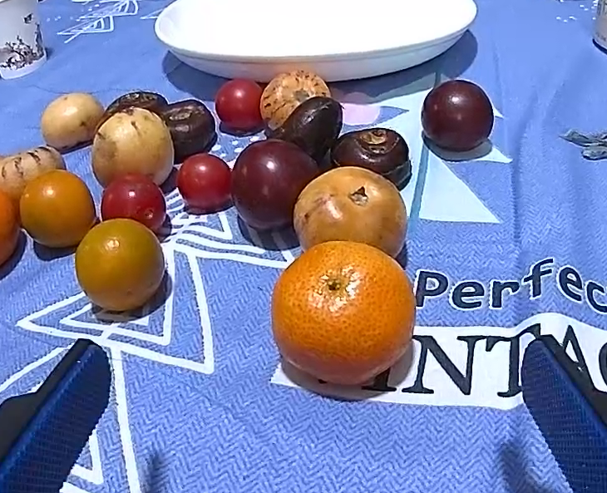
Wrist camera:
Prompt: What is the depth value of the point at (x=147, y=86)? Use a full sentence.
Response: In camera coordinates, the point at (x=147, y=86) has a depth of 36.3 cm.

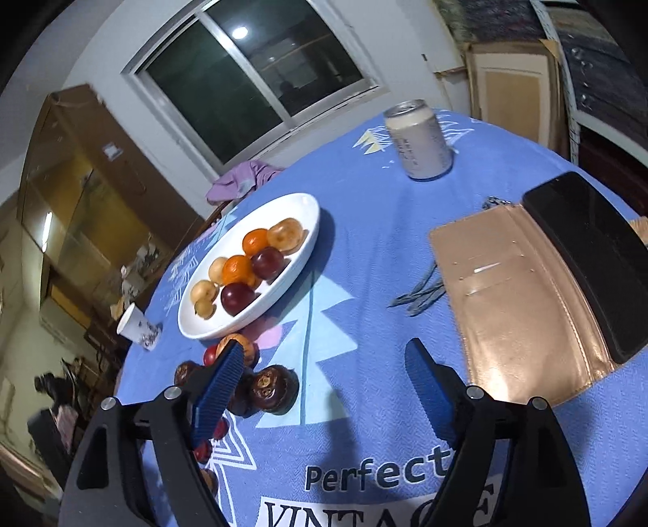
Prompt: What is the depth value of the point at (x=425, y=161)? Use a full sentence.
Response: In camera coordinates, the point at (x=425, y=161) has a depth of 24.8 cm.

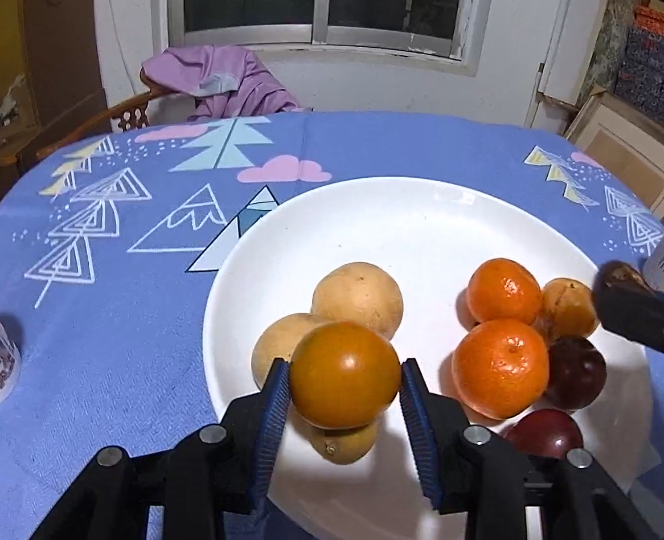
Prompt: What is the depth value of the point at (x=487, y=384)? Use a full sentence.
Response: In camera coordinates, the point at (x=487, y=384) has a depth of 13.3 cm.

